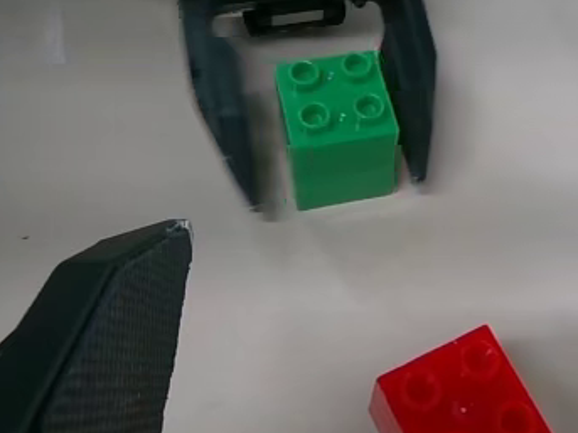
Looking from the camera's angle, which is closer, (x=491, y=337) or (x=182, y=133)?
(x=491, y=337)

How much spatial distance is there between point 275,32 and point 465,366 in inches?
5.60

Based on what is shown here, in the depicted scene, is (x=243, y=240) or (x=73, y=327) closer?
(x=73, y=327)

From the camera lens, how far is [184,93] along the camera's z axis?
0.763ft

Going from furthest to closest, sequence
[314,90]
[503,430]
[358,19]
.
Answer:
1. [358,19]
2. [314,90]
3. [503,430]

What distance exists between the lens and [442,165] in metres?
0.22

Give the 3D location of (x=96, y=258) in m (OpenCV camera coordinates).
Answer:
(-0.022, 0.005, 0.082)

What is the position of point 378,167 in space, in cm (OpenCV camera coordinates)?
(2.7, -1.5, 19.8)

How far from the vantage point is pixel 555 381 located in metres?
0.18

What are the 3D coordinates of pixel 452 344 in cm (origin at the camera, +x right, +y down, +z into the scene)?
(4.0, 3.1, 16.0)

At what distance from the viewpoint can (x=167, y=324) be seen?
0.308 feet

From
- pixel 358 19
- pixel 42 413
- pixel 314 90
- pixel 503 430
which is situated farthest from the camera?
pixel 358 19

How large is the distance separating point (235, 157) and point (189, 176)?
2.3 centimetres

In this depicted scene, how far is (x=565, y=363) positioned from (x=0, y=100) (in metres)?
0.20

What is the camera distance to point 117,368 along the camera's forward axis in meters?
0.08

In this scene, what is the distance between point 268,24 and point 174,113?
4.6 centimetres

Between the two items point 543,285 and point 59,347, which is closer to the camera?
point 59,347

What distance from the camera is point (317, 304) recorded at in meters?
0.20

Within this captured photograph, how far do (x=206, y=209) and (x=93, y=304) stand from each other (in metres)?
0.14

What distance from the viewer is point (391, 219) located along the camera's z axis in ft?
0.69

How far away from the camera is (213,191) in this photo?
0.707ft

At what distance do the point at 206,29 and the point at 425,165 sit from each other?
8.1 cm

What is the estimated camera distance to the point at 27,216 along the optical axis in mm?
216
